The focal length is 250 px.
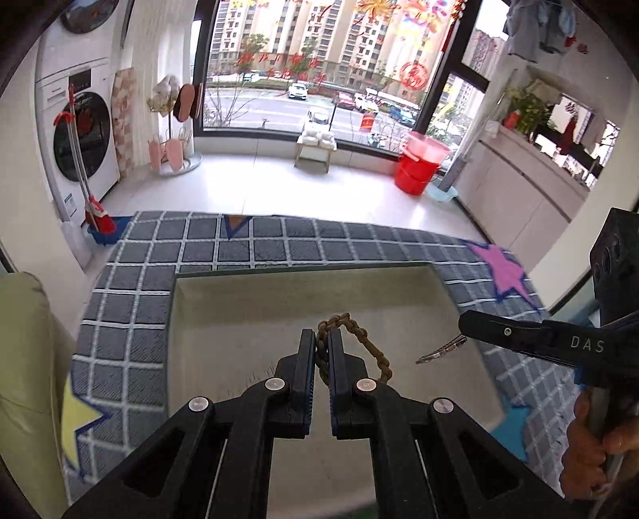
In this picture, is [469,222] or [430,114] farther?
[469,222]

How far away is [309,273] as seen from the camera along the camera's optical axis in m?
0.24

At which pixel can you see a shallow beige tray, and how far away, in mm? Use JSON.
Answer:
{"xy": [240, 311], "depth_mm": 220}

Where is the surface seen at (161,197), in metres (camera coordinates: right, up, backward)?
(-0.913, 0.426, -1.133)

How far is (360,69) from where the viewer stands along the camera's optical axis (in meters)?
1.30

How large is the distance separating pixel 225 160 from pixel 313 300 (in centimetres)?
166.2

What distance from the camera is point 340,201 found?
144.6 cm

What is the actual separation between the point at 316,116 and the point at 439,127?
103.0 cm

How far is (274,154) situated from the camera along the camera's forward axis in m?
1.69

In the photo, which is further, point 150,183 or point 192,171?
point 192,171

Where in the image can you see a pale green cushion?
(24,339)

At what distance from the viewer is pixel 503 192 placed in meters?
1.38

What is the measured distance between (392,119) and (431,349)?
1951 mm

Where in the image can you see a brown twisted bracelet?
(366,339)

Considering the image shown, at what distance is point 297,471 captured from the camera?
14.0cm

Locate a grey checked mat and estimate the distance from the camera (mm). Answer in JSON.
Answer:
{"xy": [132, 304], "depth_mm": 193}

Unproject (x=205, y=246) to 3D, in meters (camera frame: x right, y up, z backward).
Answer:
(-0.138, 0.032, -0.267)

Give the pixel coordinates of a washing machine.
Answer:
(83, 135)

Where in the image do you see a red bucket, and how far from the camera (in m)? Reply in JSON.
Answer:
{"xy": [417, 168], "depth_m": 1.598}

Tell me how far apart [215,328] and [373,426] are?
179 mm

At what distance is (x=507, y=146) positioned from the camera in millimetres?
1257

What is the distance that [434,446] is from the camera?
54mm
